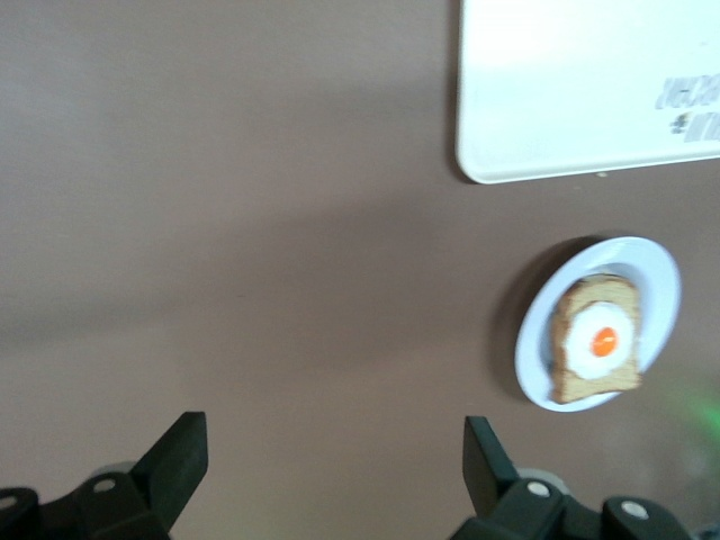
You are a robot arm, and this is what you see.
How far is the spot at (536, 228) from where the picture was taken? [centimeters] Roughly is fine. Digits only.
45
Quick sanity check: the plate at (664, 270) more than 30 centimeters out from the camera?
Yes
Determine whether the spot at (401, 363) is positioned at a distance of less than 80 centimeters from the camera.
Yes
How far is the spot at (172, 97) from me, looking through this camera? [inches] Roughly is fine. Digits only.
12
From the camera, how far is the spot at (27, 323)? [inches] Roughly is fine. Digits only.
13
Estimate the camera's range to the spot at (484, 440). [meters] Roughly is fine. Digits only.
0.13
